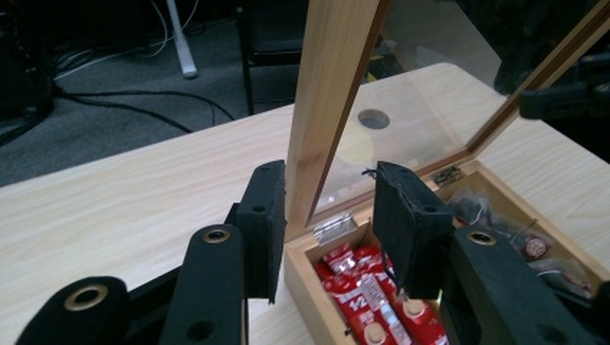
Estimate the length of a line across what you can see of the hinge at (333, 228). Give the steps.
Real size ~ 3.5 cm
Endpoints: (316, 236), (352, 220)
Size in the image = sqrt((352 - 316)**2 + (236 - 220)**2) = 39 px
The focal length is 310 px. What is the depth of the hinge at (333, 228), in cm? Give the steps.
Distance = focal length * real size / size in the image = 310 * 3.5 / 39 = 27.8 cm
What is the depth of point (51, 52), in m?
1.69
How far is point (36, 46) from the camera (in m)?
1.54
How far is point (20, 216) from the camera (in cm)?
34.7
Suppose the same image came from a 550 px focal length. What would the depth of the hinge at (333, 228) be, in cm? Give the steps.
Distance = focal length * real size / size in the image = 550 * 3.5 / 39 = 49.4 cm
